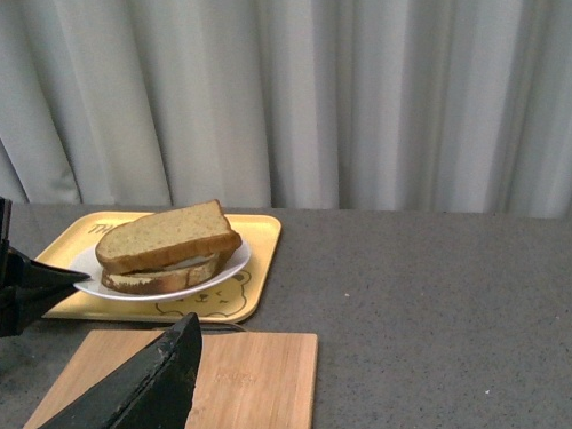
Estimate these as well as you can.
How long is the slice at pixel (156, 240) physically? Around 5.7 in long.
